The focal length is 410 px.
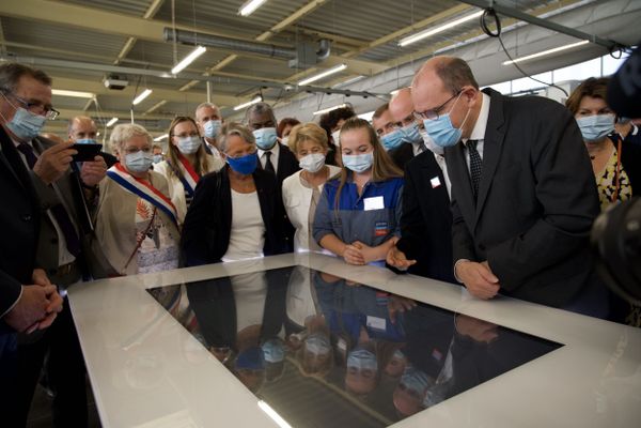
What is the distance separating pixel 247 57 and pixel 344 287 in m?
8.83

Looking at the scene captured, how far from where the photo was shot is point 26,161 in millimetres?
1666

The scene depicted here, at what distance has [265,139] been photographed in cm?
301

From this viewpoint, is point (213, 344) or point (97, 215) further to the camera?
point (97, 215)

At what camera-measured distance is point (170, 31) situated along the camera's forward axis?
21.1 ft

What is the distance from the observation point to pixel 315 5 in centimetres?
628

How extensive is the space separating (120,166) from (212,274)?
1.01 m

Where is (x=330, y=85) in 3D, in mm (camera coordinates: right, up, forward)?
(289, 3666, 11703)

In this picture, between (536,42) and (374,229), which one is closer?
(374,229)

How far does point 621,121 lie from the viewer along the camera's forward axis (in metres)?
2.87

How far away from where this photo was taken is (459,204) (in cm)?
142

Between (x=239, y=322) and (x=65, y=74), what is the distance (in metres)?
10.8

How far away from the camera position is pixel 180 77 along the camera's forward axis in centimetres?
668

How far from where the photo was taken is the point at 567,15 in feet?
21.0

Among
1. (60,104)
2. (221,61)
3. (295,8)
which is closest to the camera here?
(295,8)

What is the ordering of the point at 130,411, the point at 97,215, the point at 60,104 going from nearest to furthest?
1. the point at 130,411
2. the point at 97,215
3. the point at 60,104

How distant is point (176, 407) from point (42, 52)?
968 centimetres

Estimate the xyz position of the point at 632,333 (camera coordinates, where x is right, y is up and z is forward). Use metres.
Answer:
(0.71, -0.27, 0.93)

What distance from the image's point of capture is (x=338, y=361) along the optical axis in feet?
2.88

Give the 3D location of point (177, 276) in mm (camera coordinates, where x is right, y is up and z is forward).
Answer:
(-601, -263, 1731)

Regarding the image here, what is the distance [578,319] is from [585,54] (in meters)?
6.97

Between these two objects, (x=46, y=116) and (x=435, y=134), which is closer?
(x=435, y=134)

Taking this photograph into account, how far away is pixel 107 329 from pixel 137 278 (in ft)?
2.04
